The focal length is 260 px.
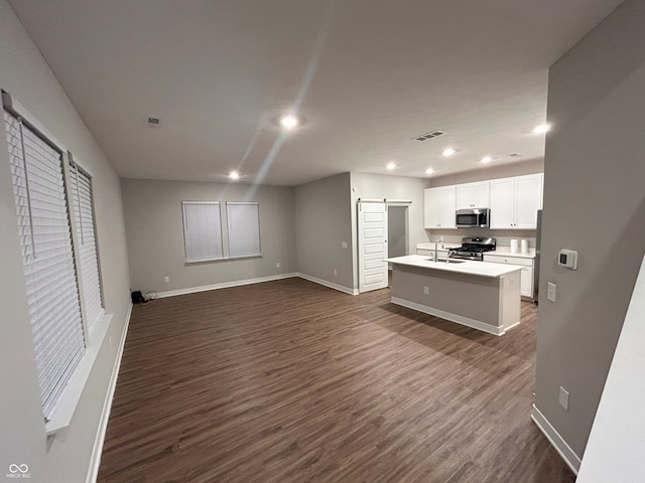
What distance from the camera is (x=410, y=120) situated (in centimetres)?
273

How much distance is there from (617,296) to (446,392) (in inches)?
61.1

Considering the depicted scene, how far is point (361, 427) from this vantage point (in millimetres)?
2012

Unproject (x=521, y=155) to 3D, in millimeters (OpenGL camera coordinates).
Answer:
(3465, 1500, -4535)

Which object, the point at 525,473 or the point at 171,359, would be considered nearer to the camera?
the point at 525,473

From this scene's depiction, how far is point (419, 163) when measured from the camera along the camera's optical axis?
4.94 metres

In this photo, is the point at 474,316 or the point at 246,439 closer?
the point at 246,439

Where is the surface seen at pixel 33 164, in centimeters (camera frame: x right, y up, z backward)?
(-148, 40, -134)

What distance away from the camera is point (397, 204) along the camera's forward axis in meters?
6.43

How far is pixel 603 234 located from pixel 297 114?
238 centimetres

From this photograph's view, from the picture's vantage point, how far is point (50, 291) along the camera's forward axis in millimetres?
1401

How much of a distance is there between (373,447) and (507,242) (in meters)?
5.42

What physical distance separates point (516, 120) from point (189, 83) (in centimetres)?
321

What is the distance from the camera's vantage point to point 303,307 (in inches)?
194

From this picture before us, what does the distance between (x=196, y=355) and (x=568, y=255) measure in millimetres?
3762

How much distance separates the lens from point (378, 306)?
15.9 ft

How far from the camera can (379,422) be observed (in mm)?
2055

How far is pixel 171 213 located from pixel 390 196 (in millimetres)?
5092

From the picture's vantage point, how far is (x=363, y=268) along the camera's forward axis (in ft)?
18.7

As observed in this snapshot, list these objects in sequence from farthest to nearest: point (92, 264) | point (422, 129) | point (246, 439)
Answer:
point (422, 129) → point (92, 264) → point (246, 439)

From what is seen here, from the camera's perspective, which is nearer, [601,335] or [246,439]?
[601,335]

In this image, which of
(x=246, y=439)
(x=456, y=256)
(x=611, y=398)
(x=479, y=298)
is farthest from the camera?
(x=456, y=256)

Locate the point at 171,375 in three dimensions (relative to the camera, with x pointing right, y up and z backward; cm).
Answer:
(-163, -145, -282)
